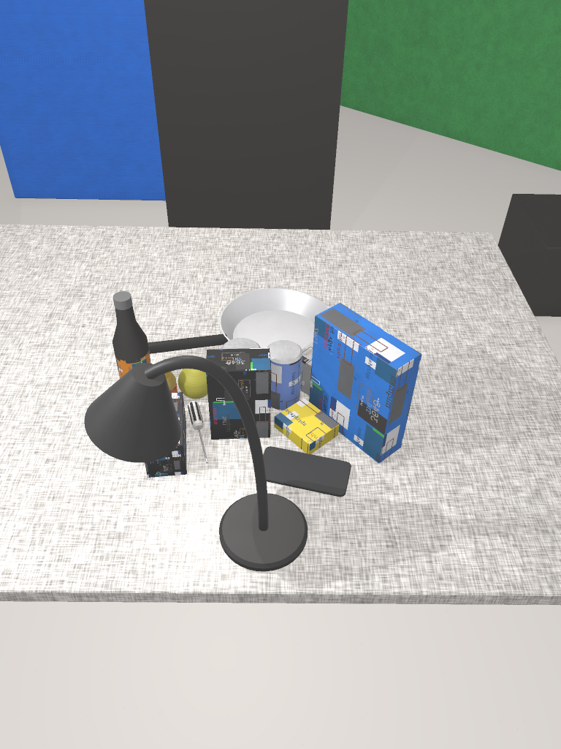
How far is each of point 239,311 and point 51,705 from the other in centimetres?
95.6

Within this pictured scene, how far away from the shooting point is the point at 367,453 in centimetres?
108.4

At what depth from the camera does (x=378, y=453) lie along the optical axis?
3.472 feet

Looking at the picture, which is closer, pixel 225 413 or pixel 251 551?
pixel 251 551

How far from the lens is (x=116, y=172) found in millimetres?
3054

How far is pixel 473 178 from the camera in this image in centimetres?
343.6

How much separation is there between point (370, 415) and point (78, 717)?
947mm

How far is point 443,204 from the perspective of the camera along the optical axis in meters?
3.19

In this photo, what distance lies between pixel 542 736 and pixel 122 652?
948mm

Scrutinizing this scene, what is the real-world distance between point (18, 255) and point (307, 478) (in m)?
0.99

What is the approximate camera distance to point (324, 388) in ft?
3.61

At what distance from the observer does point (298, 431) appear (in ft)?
3.56

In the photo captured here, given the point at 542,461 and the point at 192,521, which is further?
the point at 542,461

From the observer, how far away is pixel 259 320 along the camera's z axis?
1.36 m

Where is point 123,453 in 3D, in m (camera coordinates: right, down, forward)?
(-0.187, 0.094, 0.742)

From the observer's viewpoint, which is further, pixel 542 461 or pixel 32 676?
pixel 32 676

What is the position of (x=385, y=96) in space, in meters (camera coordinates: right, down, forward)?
(0.678, -1.792, 4.017)
